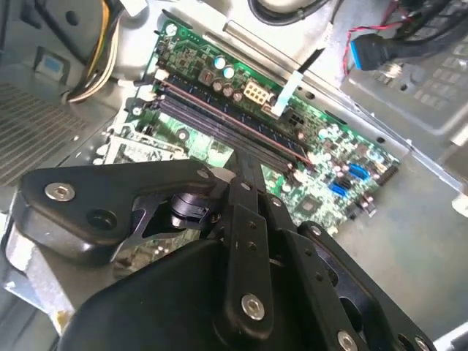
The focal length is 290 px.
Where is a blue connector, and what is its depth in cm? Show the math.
Location: (356, 171)
Opposite edges: (348, 167), (369, 177)
Size in pixels = √((369 − 348)² + (177 − 167)²) = 23 px
Physical size ≈ 2.3 cm
Distance = focal length × physical size ÷ size in pixels = 290 × 2.3 ÷ 23 = 29.0 cm
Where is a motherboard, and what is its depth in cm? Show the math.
Location: (208, 122)
Opposite edges: (139, 90), (375, 207)
Size in pixels = √((375 − 139)² + (207 − 90)²) = 263 px
Physical size ≈ 24.3 cm
Distance = focal length × physical size ÷ size in pixels = 290 × 24.3 ÷ 263 = 26.8 cm
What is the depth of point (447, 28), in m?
0.153
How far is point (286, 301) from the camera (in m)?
0.076
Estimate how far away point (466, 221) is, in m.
0.203
